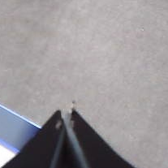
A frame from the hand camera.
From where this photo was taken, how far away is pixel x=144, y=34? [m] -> 0.399 m.
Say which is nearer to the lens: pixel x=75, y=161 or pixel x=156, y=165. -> Pixel x=75, y=161.
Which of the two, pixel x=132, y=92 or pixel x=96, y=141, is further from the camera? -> Pixel x=132, y=92.
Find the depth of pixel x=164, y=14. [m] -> 0.394 m.
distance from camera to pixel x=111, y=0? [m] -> 0.418 m.
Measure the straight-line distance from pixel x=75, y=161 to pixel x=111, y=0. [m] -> 0.337 m.
